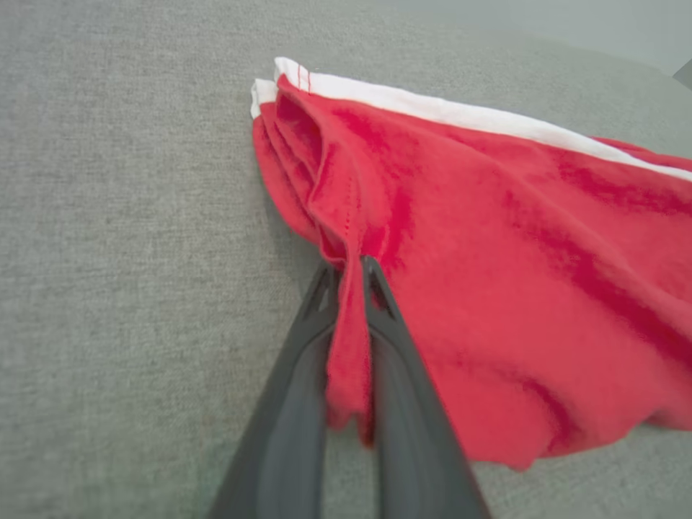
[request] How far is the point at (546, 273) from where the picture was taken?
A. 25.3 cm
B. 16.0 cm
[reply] B
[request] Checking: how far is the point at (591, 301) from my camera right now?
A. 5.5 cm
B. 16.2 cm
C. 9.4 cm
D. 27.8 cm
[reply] B
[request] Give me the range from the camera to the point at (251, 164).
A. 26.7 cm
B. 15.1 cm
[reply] B
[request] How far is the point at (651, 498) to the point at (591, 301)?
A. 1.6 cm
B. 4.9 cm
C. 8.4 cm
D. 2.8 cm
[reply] C
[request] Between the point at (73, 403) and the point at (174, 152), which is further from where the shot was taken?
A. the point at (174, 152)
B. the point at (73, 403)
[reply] A
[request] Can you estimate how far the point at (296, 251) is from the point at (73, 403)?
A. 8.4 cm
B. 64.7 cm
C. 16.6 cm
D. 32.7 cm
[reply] A
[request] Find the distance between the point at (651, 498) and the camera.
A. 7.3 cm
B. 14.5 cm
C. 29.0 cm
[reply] B
